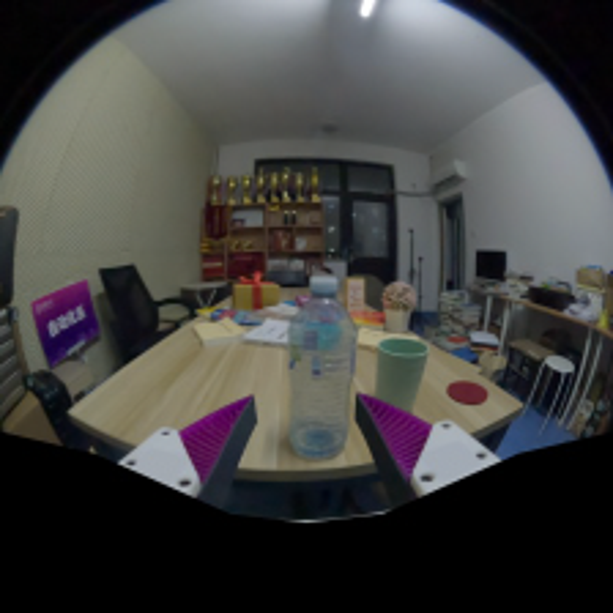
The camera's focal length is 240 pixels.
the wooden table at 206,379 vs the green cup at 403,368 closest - the green cup
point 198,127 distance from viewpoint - 2.12 m
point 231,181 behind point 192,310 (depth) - 1.27 m
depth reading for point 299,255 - 3.30 m
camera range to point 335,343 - 0.22 m
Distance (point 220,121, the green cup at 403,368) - 3.29 m
